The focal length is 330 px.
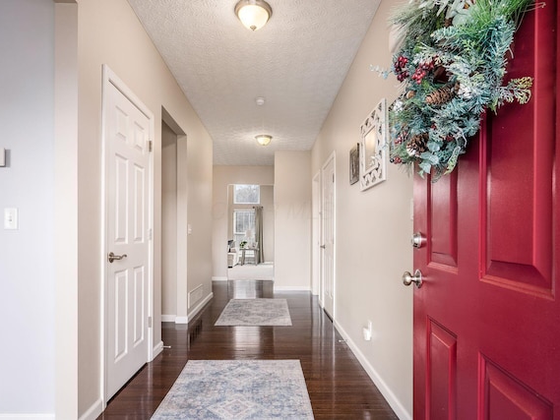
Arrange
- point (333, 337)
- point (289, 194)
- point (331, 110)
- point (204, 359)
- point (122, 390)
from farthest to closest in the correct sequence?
point (289, 194), point (331, 110), point (333, 337), point (204, 359), point (122, 390)

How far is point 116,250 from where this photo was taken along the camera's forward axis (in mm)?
2105

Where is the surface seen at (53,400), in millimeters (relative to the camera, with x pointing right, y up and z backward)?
(-1211, -1020, -1712)

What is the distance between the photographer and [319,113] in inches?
170

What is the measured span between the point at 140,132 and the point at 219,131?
2.65 m

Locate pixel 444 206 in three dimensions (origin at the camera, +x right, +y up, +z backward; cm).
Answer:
(49, 1, -98)

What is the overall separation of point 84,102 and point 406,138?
1.67 meters

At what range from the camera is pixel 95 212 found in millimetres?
1859

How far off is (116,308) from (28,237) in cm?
69

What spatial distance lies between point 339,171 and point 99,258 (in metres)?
2.63

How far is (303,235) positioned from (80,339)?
4724 mm

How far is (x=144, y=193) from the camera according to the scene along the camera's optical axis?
2.57 metres

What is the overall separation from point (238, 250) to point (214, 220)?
414 cm

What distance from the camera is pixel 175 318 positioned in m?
3.82

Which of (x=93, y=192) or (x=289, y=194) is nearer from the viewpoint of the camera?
(x=93, y=192)

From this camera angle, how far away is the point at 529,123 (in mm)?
655

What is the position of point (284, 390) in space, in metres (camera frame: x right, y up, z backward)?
(0.03, -1.21, -2.18)

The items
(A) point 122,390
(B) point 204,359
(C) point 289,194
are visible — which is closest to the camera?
(A) point 122,390

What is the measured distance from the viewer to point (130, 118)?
90.9 inches

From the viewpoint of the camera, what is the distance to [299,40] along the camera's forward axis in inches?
105

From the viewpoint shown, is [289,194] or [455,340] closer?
[455,340]

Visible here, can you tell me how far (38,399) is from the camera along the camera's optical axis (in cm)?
171

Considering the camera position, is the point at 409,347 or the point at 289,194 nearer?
the point at 409,347
